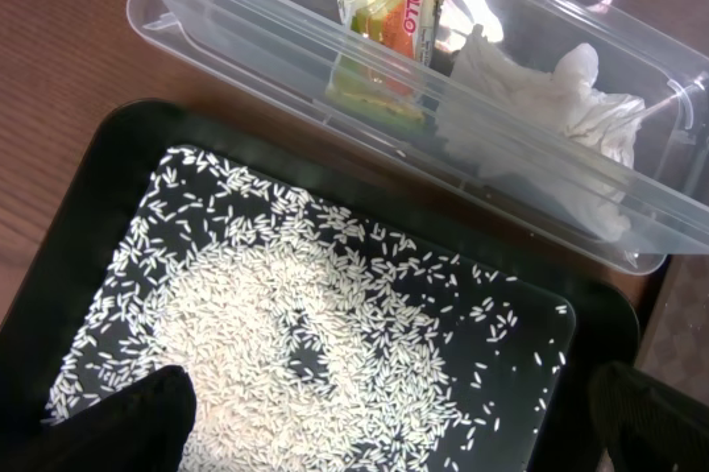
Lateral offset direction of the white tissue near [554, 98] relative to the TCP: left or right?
Right
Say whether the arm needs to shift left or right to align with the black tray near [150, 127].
Left
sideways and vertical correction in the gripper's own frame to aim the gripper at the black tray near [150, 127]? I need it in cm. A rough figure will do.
12 cm to the left; 3 cm up
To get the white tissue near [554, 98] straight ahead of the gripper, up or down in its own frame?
Up
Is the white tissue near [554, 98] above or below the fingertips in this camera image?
Above
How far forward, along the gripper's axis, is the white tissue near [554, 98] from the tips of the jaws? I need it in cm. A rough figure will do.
15 cm
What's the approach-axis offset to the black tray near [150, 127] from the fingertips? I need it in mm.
141 mm
